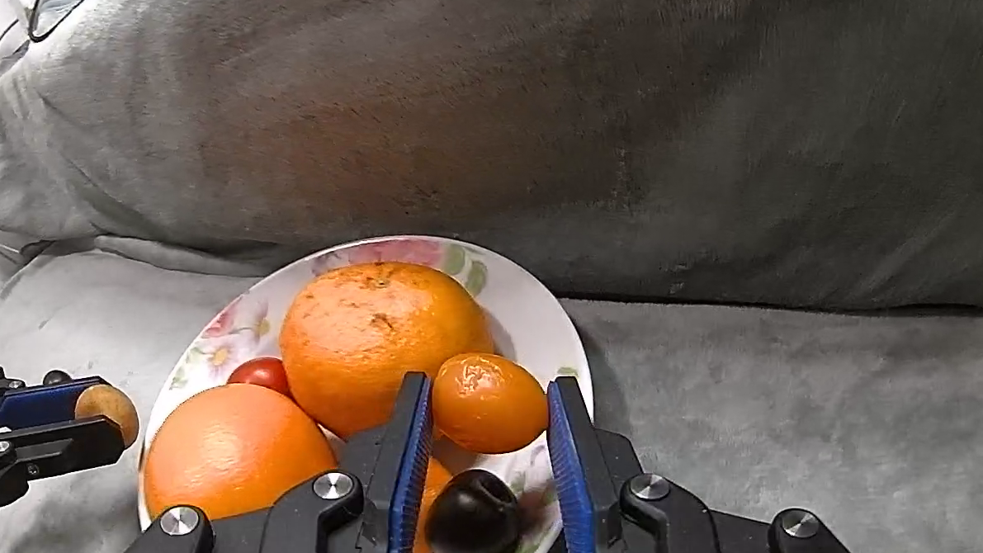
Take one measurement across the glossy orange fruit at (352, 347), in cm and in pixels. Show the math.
Physical span ~ 6.4 cm
Opposite edges: (291, 390), (454, 279)
Span in the image = sqrt((454 - 291)**2 + (390 - 279)**2) = 197 px
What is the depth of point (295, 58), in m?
0.169
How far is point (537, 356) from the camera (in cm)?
17.2
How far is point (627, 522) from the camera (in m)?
0.073
